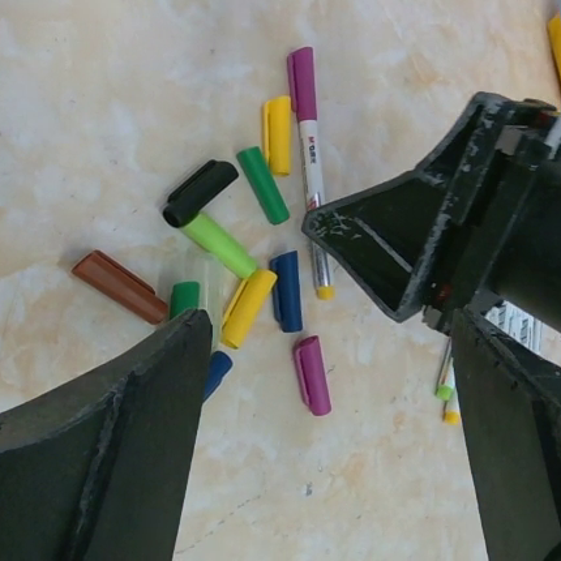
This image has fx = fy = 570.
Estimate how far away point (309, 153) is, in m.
0.31
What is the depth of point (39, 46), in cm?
22.0
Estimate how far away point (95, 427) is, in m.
0.08
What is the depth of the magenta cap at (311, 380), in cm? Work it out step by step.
Physical size ≈ 4.2 cm
Edges: (304, 338), (318, 415)
Size in pixels = √((318 − 304)² + (415 − 338)²) = 78 px
Depth = focal length × physical size / size in pixels = 570 × 4.2 / 78 = 30.7 cm
